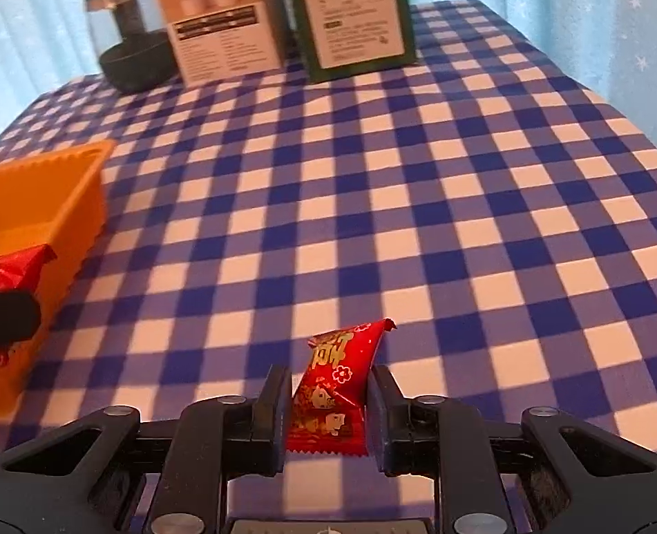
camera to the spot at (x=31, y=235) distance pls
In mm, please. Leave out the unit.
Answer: 454
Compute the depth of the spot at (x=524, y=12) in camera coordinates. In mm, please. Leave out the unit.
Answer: 768
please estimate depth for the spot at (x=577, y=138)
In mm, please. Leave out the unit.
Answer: 399
